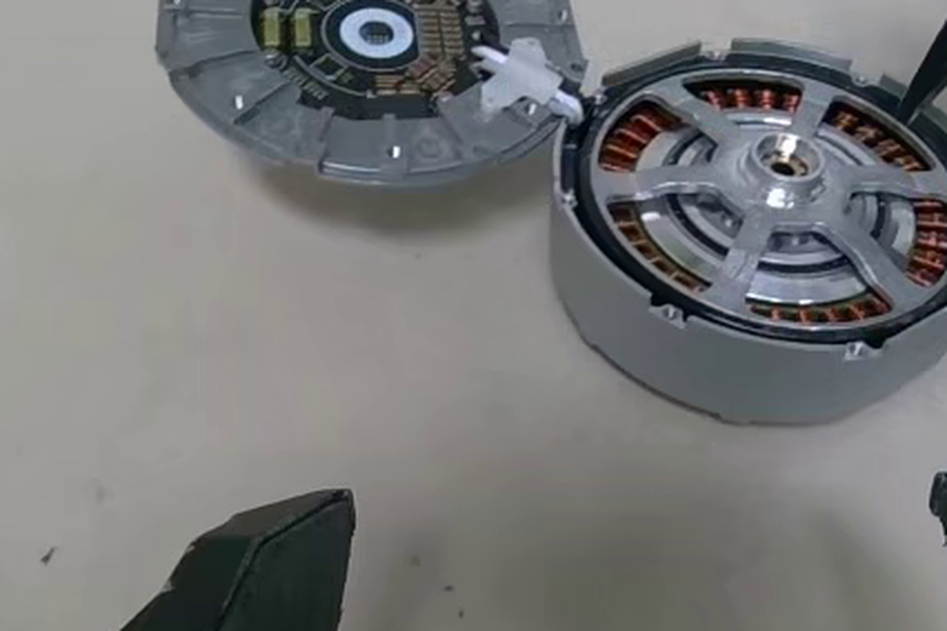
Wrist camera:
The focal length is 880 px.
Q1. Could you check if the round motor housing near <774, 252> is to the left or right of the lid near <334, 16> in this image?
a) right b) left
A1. a)

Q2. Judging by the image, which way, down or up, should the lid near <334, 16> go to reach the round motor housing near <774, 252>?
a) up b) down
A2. b)

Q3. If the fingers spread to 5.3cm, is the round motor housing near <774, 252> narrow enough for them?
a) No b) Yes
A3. a)

